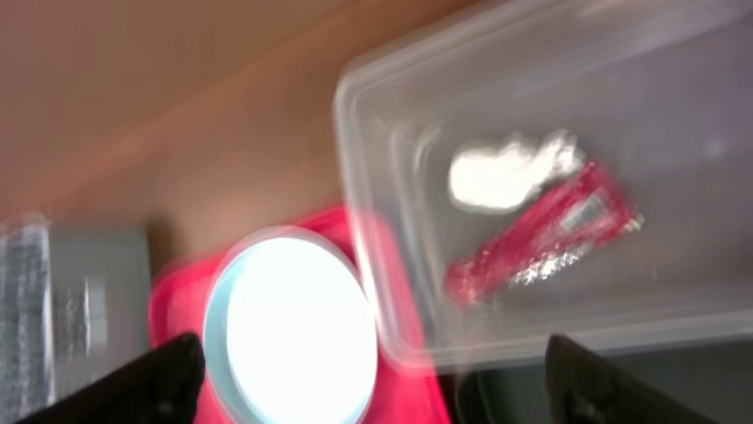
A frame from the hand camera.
Prompt: Must the jaws be moved left so they line up with the red tray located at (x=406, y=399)? Answer yes or no.
Response: No

Prompt: Does the TCP fall short of the red tray after 19 centimetres along its heading? Answer yes or no.
Response: No

Prompt: How far vertically does the red tray sit from the gripper's forward line, in the gripper's own frame?
Response: 19.9 centimetres down

